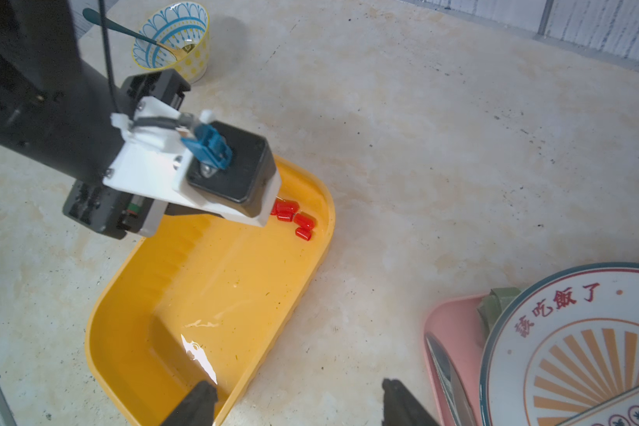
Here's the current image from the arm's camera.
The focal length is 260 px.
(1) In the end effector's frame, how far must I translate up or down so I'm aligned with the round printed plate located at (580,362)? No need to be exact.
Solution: The up/down move of the end effector in its own frame that lines it up with the round printed plate located at (580,362) is 8 cm down.
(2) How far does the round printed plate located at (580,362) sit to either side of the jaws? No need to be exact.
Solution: 21 cm right to line up with the round printed plate located at (580,362).
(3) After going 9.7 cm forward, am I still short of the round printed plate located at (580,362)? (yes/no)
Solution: No.
